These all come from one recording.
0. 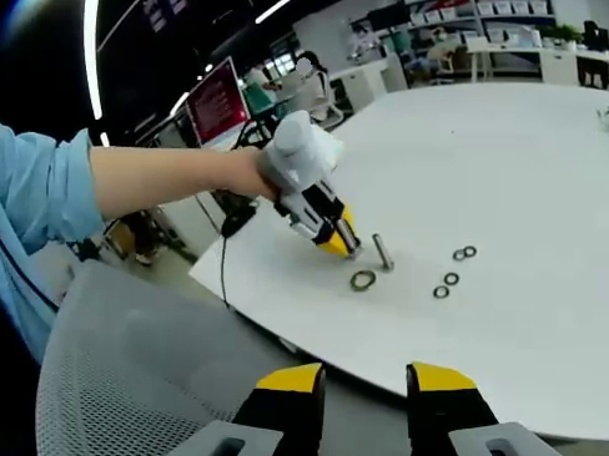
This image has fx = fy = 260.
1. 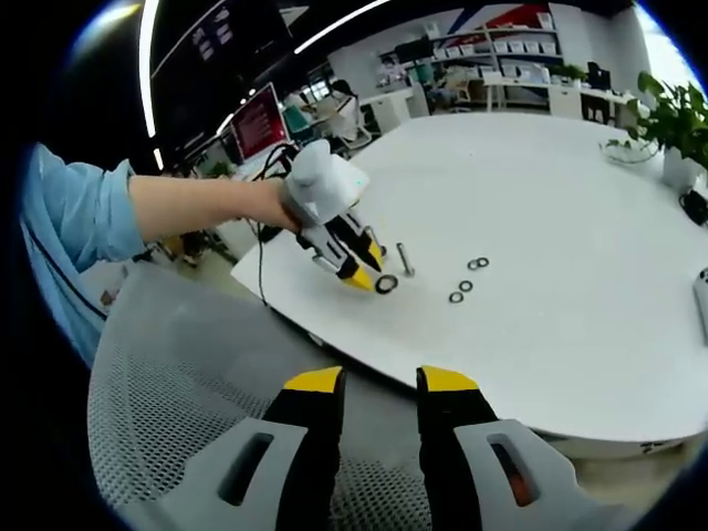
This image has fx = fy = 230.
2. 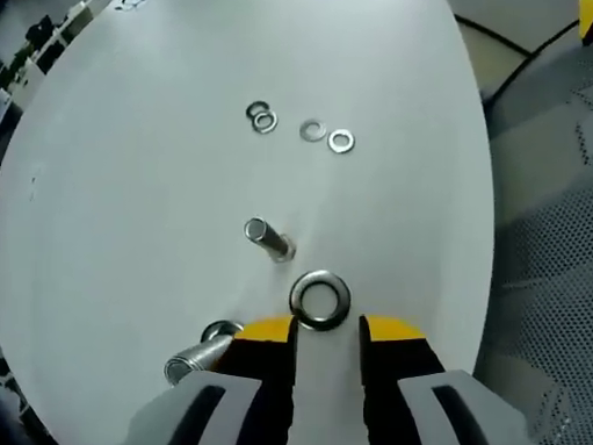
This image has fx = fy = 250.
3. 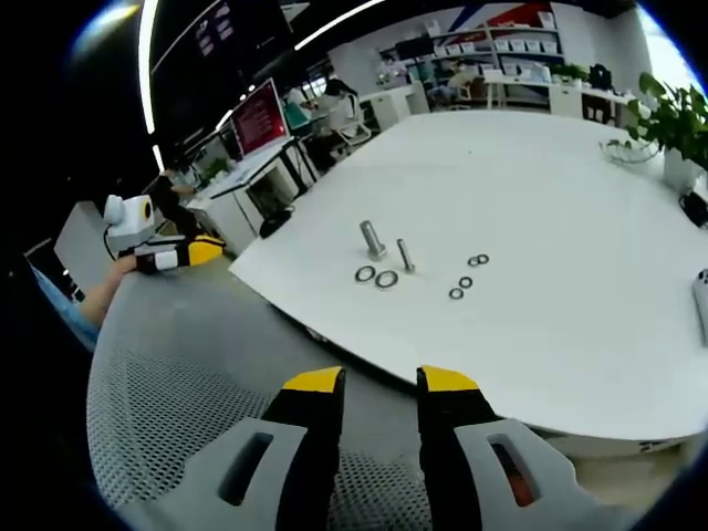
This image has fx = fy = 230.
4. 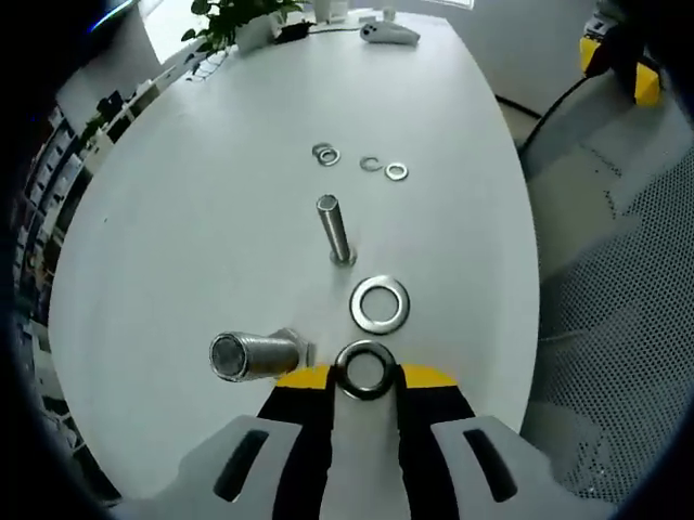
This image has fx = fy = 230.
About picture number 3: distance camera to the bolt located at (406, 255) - 33.0 centimetres
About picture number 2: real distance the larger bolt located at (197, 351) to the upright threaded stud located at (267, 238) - 5.9 centimetres
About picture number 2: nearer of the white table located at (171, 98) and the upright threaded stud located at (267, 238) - the upright threaded stud
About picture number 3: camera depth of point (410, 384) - 23.5 centimetres
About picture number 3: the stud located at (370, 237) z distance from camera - 36.1 centimetres
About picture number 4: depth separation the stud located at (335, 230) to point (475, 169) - 7.0 centimetres
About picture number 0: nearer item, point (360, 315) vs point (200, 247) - point (360, 315)
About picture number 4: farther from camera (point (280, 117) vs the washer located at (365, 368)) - point (280, 117)
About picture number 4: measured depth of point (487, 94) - 23.9 centimetres
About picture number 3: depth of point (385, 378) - 25.1 centimetres
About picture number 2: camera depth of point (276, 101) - 18.4 centimetres
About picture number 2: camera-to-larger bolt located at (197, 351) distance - 8.9 centimetres
